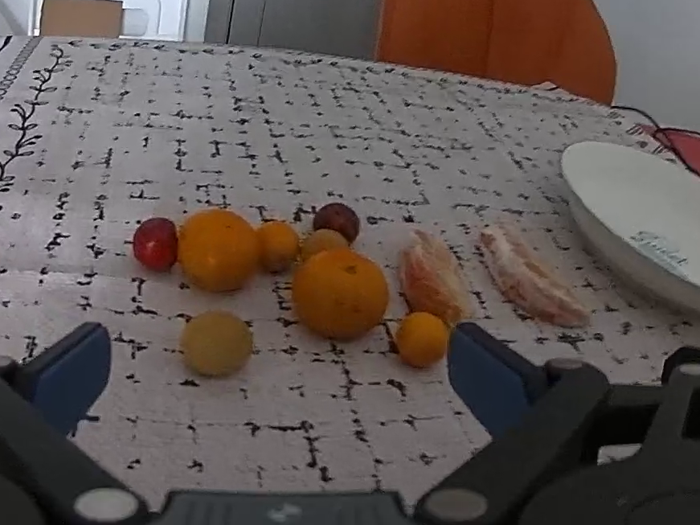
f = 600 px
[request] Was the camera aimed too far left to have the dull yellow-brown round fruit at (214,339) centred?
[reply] no
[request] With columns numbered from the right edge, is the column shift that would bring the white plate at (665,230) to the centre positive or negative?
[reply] positive
